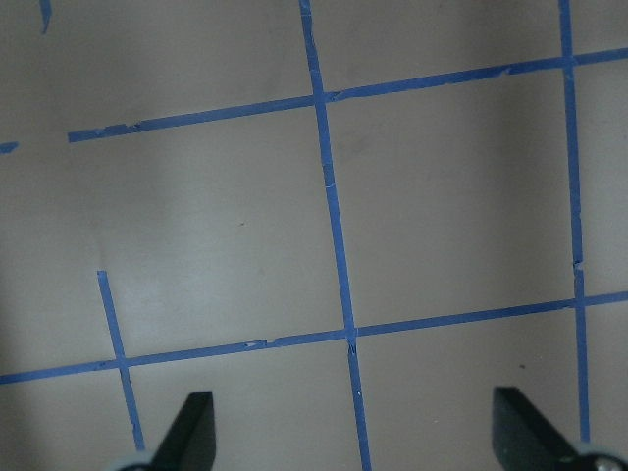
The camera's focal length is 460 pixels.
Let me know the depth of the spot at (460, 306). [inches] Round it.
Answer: ~19 inches
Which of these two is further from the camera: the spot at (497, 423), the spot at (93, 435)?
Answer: the spot at (93, 435)
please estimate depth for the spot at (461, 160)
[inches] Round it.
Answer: ~18 inches
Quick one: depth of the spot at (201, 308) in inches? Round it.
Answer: ~19 inches
